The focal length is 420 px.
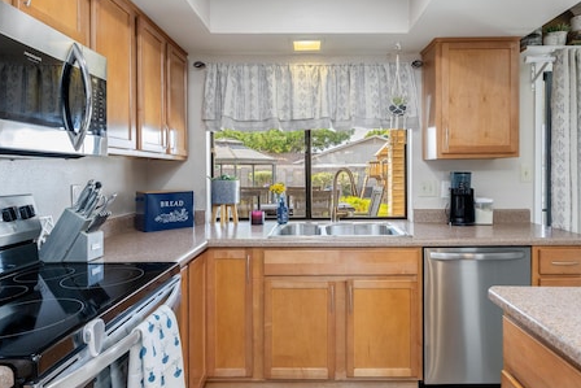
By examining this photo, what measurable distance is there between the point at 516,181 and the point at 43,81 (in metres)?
2.81

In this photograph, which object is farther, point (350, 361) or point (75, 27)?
point (350, 361)

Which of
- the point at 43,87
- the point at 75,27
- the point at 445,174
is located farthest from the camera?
the point at 445,174

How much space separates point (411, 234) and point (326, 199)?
2.81ft

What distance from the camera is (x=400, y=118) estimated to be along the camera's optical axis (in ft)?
9.64

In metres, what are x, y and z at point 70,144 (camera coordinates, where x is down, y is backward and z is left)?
(-0.17, -1.48, 0.74)

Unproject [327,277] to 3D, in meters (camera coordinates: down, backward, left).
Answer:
(0.45, -2.35, -0.21)

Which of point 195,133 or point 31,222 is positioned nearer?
point 31,222

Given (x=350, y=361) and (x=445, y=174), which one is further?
(x=445, y=174)

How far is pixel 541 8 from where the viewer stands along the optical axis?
2.11 metres

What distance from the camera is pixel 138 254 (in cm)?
192

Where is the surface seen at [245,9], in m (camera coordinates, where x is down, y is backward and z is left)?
(-1.12, -2.55, 0.27)

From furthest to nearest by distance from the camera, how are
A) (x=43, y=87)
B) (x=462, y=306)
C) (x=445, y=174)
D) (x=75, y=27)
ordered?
(x=445, y=174) > (x=462, y=306) > (x=75, y=27) > (x=43, y=87)

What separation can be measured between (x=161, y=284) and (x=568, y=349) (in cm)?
127

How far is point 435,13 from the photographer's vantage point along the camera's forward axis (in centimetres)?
221

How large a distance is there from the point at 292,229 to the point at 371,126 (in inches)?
35.9

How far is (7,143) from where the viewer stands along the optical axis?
1.19m

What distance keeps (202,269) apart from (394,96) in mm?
1735

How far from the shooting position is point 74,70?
1468mm

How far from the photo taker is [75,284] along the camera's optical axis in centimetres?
143

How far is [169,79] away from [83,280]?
1512mm

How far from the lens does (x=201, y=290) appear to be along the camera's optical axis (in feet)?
7.48

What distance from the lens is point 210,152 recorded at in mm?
3149
